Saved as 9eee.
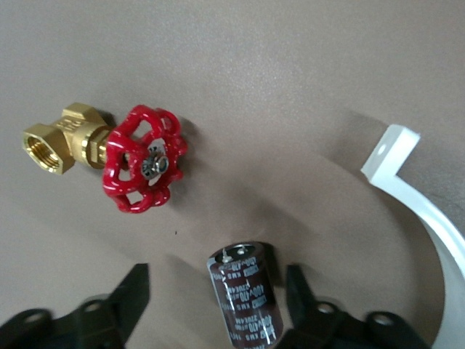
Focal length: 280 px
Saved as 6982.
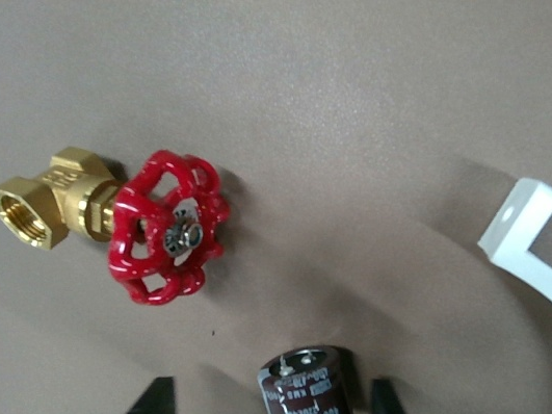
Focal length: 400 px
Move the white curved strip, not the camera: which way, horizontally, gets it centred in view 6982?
Left.
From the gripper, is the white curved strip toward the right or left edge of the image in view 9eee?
Right.
